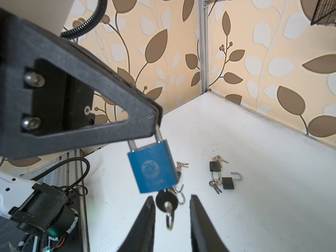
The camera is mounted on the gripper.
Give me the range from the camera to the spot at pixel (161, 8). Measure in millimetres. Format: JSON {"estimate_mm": 564}
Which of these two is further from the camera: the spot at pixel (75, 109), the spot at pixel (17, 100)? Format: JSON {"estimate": "spot at pixel (75, 109)"}
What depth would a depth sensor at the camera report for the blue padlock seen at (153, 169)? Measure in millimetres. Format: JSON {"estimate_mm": 81}
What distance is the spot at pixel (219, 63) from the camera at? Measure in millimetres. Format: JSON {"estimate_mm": 698}
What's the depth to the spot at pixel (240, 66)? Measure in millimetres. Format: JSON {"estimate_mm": 610}
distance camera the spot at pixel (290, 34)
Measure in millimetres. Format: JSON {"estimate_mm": 418}
